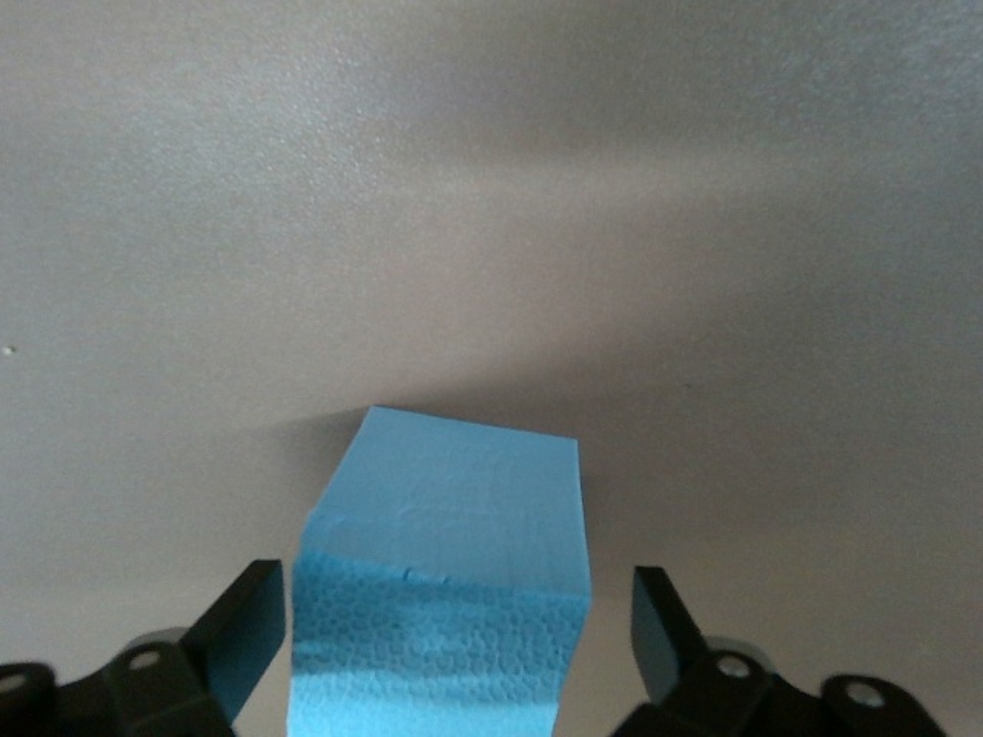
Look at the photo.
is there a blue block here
Yep.

